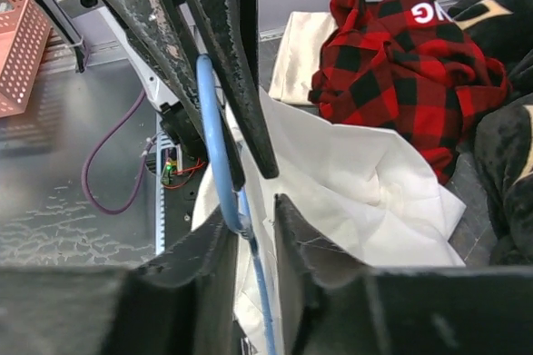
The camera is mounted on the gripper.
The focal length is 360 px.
For the plaid shirt near (400, 70) to get to the black garment near (513, 135), it must be dragged across the image to the right.
Toward the black garment near (513, 135), the plaid shirt near (400, 70) must move in the image in this vertical direction: down.
